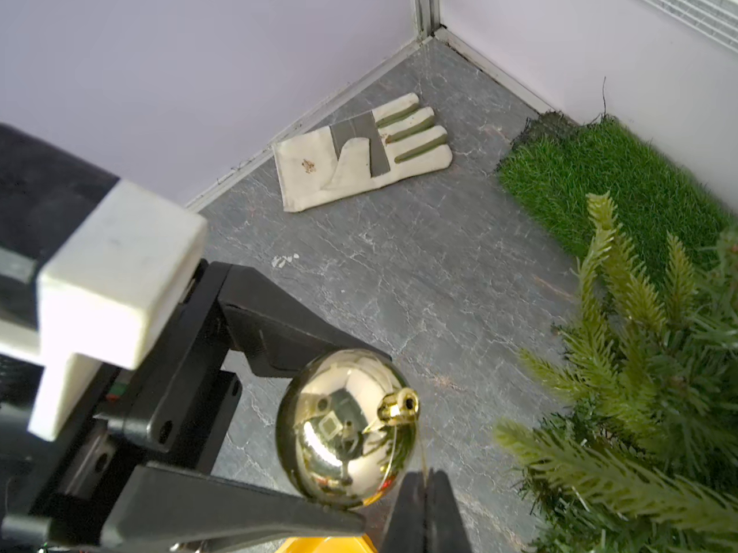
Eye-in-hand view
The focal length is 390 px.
width (the gold ball) (m)	0.055
distance from camera to the gold ball (m)	0.148
